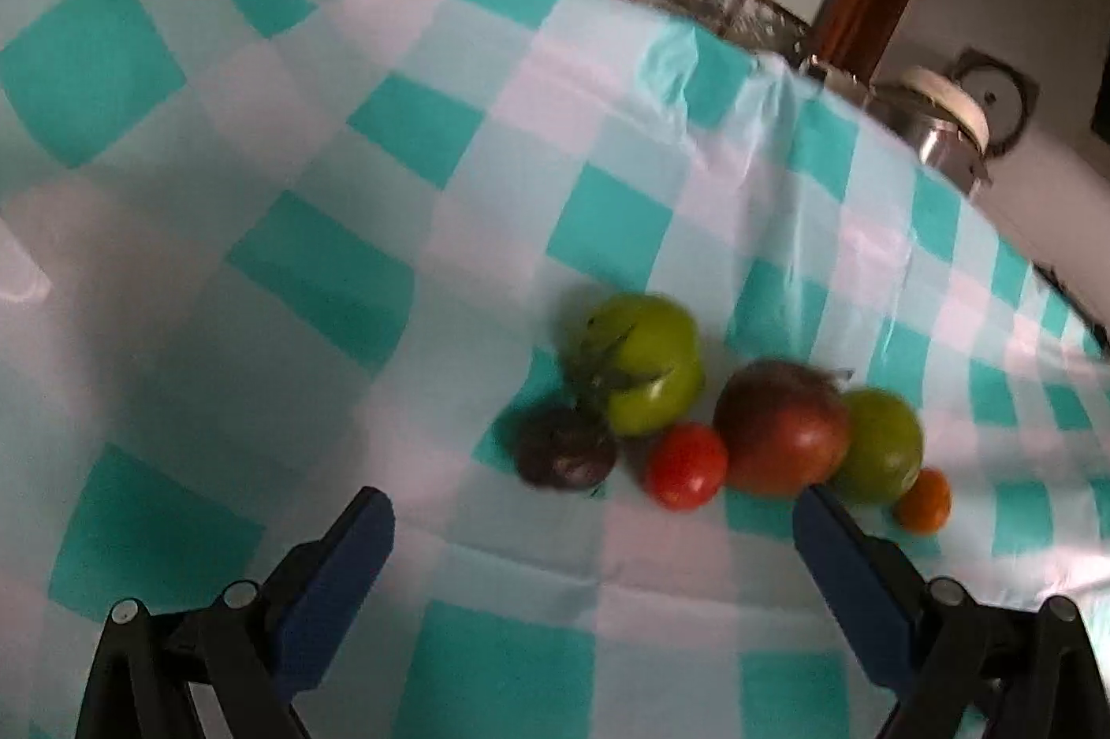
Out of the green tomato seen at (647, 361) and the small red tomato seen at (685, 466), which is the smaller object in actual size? the small red tomato
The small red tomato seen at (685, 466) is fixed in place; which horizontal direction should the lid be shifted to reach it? left
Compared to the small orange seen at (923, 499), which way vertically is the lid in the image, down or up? up
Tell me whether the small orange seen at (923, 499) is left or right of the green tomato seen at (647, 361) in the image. right
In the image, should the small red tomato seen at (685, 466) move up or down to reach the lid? up
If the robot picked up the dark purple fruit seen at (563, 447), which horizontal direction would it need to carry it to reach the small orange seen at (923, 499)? right
